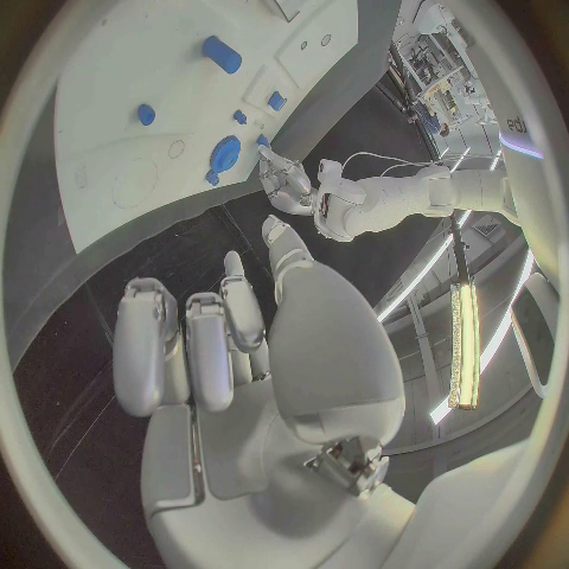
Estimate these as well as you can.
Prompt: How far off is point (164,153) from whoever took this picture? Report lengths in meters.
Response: 0.140 meters

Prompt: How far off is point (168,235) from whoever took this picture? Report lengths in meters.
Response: 0.707 meters

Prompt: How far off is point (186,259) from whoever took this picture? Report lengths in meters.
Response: 0.751 meters

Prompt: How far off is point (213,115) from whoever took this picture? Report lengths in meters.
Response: 0.157 meters

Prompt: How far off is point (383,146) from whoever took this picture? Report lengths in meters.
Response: 0.700 meters

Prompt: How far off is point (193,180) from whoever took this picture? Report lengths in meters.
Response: 0.234 meters

